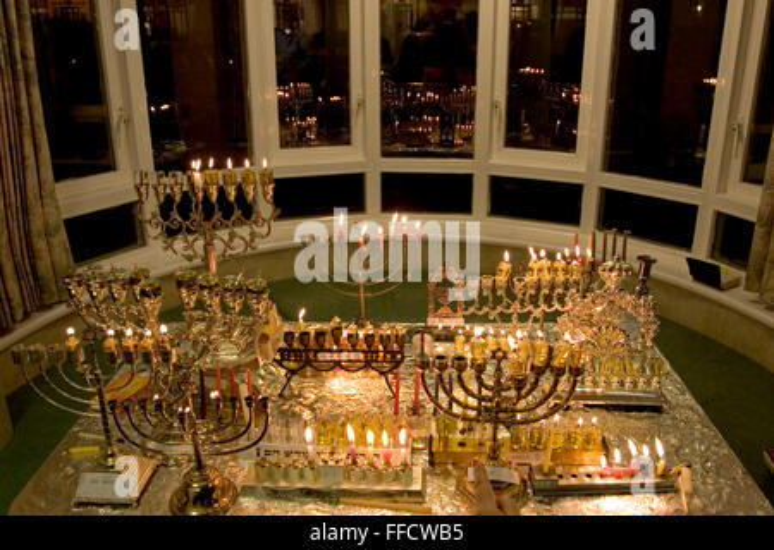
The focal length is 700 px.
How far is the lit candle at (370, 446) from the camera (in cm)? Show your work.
Edges: (370, 429), (370, 460)
Actual size ≈ 10.3 cm
Size in the image = 460 − 429 = 31 px
Depth = focal length × actual size / size in the image = 700 × 10.3 / 31 = 232.6 cm
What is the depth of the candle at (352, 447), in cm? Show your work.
Edges: (349, 424), (355, 465)
Actual size ≈ 13.4 cm
Size in the image = √((355 − 349)² + (465 − 424)²) = 41 px
Depth = focal length × actual size / size in the image = 700 × 13.4 / 41 = 228.8 cm
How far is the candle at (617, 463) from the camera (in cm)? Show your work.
Edges: (616, 448), (618, 478)
Actual size ≈ 9.6 cm
Size in the image = √((618 − 616)² + (478 − 448)²) = 30 px
Depth = focal length × actual size / size in the image = 700 × 9.6 / 30 = 224.0 cm
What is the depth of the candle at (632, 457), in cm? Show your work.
Edges: (630, 438), (633, 476)
Actual size ≈ 12.1 cm
Size in the image = √((633 − 630)² + (476 − 438)²) = 38 px
Depth = focal length × actual size / size in the image = 700 × 12.1 / 38 = 222.9 cm
